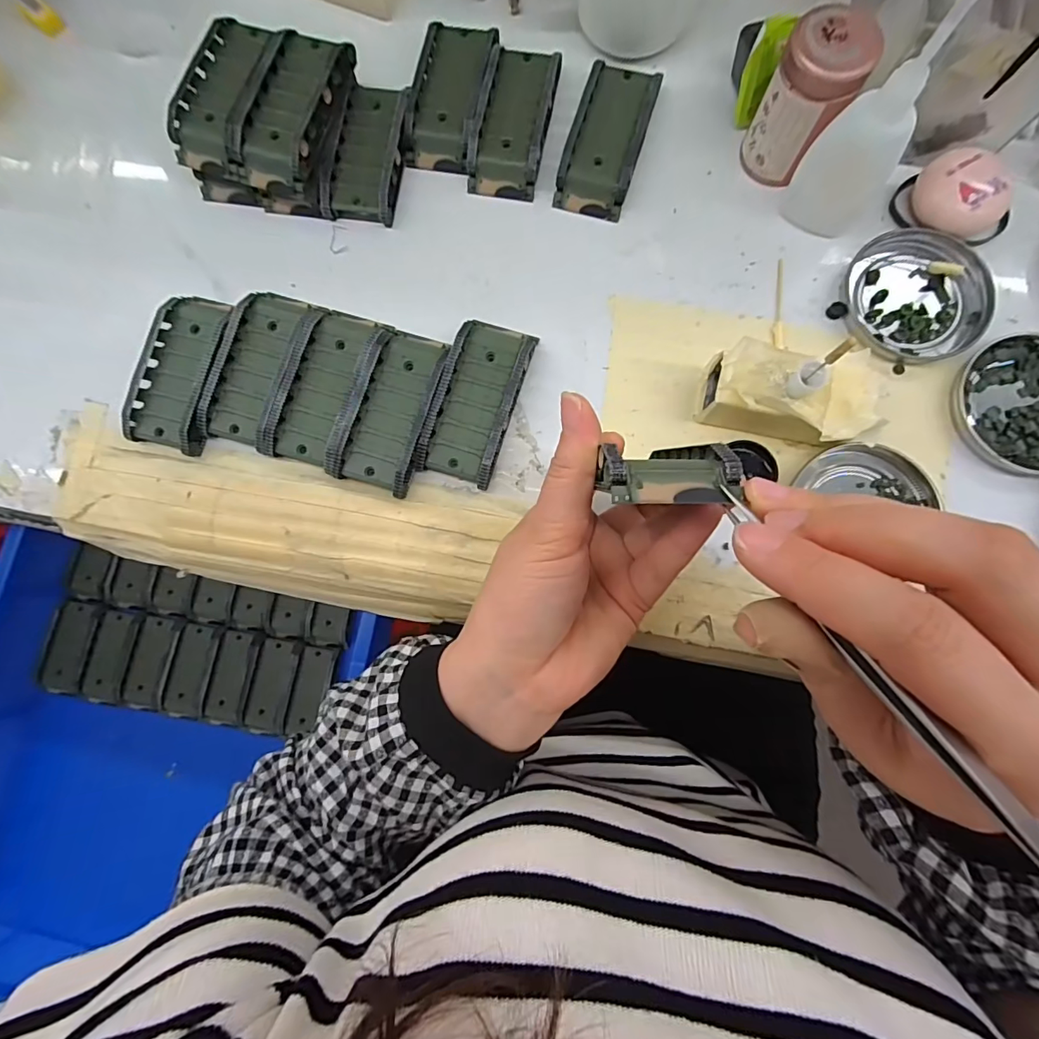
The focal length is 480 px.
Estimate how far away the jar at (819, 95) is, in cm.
26.6
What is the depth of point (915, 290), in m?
0.28
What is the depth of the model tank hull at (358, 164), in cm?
30.3
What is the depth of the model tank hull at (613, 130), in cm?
29.7
